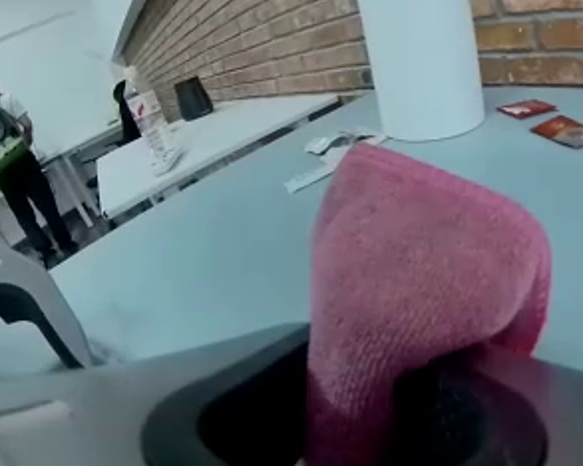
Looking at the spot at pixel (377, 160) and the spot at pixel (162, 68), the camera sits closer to the spot at pixel (377, 160).
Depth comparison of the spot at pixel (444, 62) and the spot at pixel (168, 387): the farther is the spot at pixel (444, 62).
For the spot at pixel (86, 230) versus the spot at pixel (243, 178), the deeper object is the spot at pixel (86, 230).
